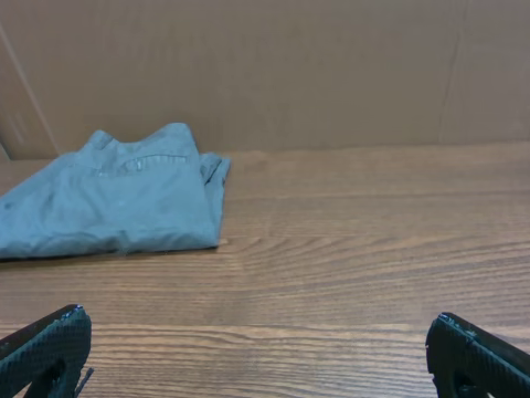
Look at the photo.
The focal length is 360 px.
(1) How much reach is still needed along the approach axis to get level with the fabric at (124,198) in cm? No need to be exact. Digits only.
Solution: 32
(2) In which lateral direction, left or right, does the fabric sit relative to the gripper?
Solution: left
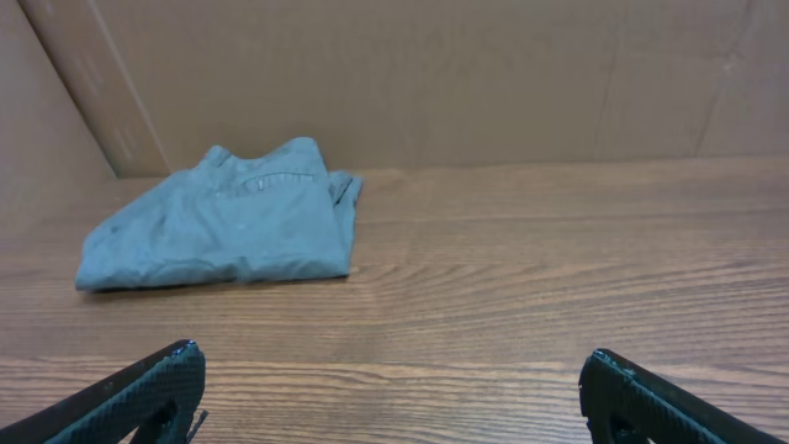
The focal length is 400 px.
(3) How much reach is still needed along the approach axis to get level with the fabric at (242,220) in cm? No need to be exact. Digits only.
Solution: 32
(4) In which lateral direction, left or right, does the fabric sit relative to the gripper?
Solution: left
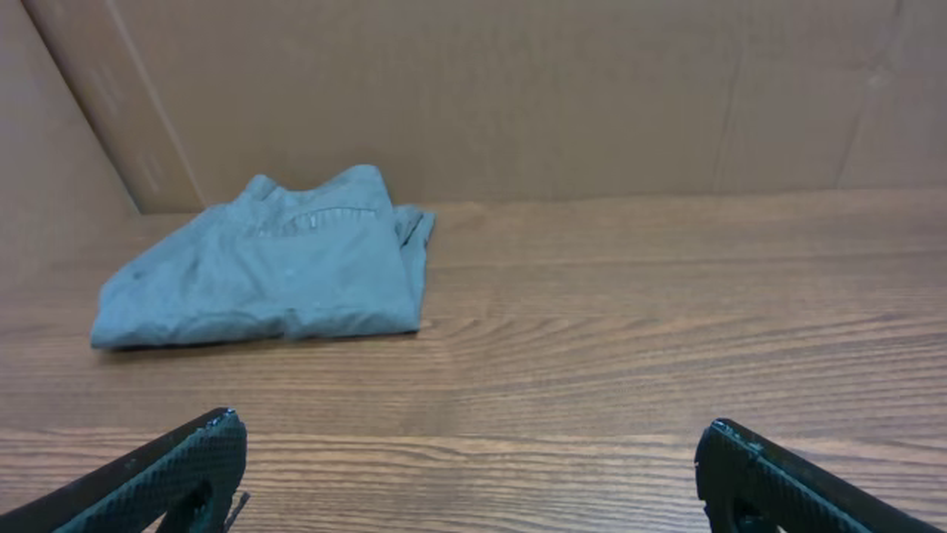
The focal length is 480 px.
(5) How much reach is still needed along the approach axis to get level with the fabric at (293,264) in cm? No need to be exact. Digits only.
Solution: 32
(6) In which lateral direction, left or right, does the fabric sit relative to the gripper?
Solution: left
